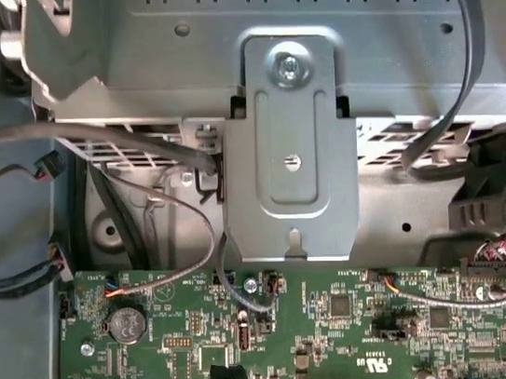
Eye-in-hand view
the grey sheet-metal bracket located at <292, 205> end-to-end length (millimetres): 82
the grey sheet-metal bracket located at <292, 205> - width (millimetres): 48
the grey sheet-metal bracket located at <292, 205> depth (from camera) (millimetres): 133
